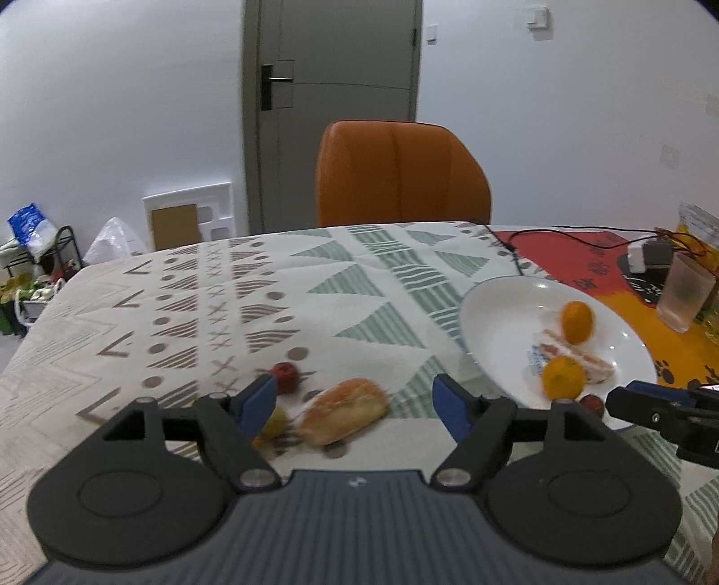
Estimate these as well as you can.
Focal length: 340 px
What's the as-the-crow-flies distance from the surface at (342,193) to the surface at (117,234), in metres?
about 1.213 metres
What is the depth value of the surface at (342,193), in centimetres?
about 66.7 centimetres
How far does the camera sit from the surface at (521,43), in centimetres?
about 79.6 centimetres
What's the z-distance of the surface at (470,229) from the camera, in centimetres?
about 54.3 centimetres
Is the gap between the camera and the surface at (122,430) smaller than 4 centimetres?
no
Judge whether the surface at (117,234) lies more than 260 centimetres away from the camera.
no
